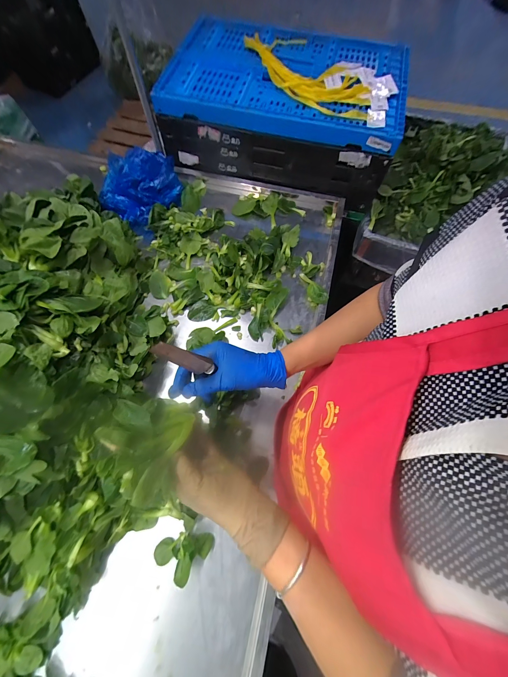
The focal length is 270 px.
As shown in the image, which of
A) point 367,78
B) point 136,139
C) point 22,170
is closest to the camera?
point 367,78

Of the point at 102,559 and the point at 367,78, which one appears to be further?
the point at 367,78

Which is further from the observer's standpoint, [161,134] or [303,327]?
[161,134]

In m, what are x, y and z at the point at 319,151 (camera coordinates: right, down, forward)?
(0.150, -0.429, 0.612)

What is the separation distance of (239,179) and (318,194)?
0.710ft

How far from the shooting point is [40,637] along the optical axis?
1.368 ft

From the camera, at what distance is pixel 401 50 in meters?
0.610

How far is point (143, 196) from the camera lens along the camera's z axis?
655 mm

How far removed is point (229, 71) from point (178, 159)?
0.761 feet

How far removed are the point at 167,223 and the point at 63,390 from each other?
478 mm

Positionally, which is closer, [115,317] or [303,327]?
[115,317]

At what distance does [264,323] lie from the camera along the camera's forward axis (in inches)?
23.40

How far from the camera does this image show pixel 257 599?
0.430 meters

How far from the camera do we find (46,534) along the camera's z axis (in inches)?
16.85

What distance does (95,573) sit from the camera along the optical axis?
0.439 meters

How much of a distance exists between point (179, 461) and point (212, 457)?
0.175 ft

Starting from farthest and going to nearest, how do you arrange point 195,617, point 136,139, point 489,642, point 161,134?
point 136,139
point 161,134
point 195,617
point 489,642

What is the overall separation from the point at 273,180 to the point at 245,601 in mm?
894

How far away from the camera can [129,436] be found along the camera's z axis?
12.49 inches

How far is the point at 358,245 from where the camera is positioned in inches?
29.11

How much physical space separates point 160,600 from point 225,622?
11.4 centimetres

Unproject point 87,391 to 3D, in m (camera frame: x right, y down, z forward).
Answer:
(-0.254, 0.082, 0.410)

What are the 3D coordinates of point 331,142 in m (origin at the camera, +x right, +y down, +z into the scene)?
(0.172, -0.435, 0.593)
